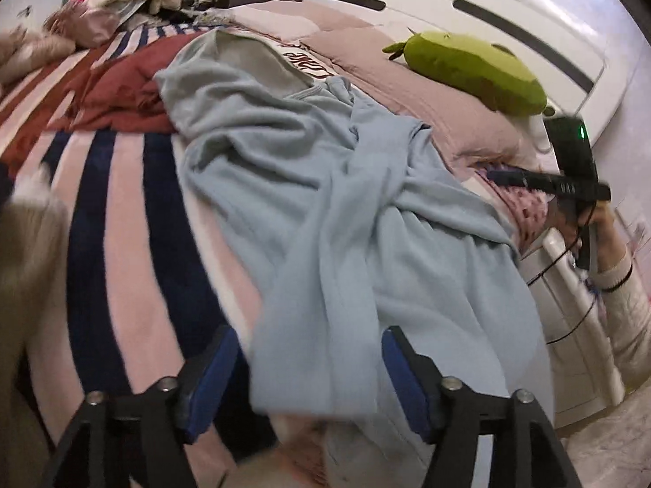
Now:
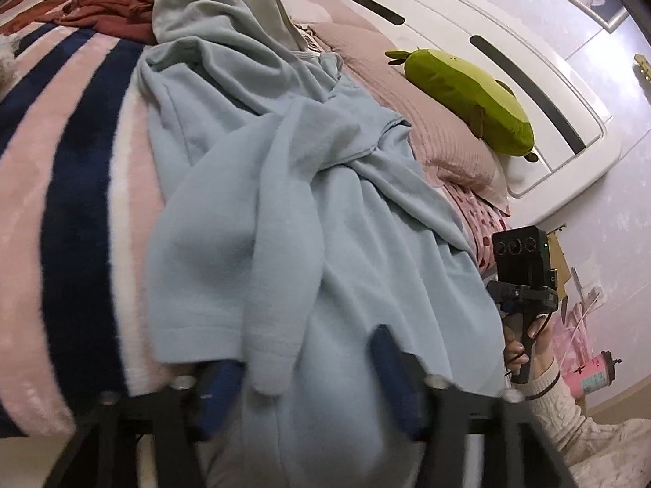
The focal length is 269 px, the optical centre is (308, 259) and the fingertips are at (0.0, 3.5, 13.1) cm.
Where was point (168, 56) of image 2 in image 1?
[204, 154]
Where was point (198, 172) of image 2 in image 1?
[283, 280]
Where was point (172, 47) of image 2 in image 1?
[204, 146]
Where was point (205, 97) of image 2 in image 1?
[256, 190]
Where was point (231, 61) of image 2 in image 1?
[262, 141]
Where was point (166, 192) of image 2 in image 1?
[264, 294]
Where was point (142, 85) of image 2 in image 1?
[195, 191]
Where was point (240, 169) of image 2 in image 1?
[311, 260]
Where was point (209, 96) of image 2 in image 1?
[259, 188]
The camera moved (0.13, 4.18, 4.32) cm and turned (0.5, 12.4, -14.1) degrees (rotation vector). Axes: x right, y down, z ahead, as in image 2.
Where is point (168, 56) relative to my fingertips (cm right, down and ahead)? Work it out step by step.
Match in image 1: (204, 154)
Lens distortion: too large to triangulate
Depth ~ 13.3 cm
Right of the camera ~ -10.3 cm
Down from the camera ~ -14.8 cm
From the fingertips = (right, down, depth) - fingertips = (-10.3, -14.8, 13.3) - (0.0, 3.5, 13.1) = (-10.3, -18.3, 0.2) cm
Would the fingertips close on that exact spot? no
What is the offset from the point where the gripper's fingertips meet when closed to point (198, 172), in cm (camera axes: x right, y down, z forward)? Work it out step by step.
Match in image 1: (283, 280)
Lens distortion: too large to triangulate
Depth ~ 11.1 cm
Right of the camera ~ -5.1 cm
Down from the camera ~ -4.0 cm
From the fingertips = (right, down, depth) - fingertips = (-5.1, -4.0, 11.1) - (0.0, 3.5, 13.1) = (-5.1, -7.5, -2.0) cm
Would the fingertips close on that exact spot? no
